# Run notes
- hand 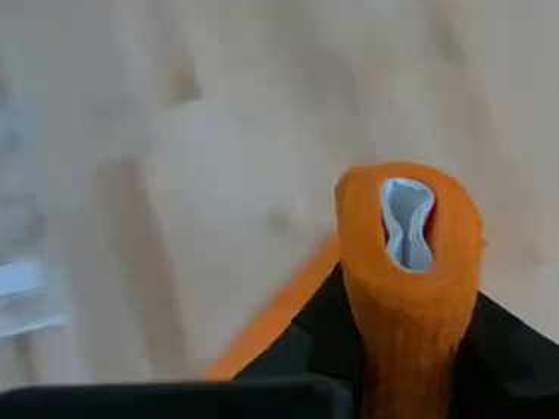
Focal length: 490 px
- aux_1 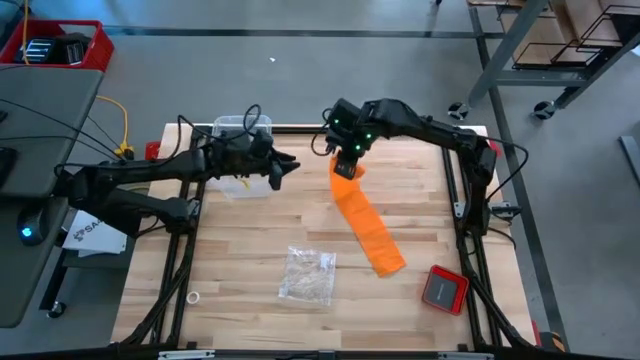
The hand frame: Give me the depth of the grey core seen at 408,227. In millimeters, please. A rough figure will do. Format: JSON {"answer_mm": 80}
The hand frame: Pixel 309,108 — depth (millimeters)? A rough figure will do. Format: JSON {"answer_mm": 304}
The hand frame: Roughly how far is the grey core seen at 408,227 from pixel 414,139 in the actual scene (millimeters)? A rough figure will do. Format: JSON {"answer_mm": 222}
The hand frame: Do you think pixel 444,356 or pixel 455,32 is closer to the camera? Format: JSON {"answer": "pixel 444,356"}
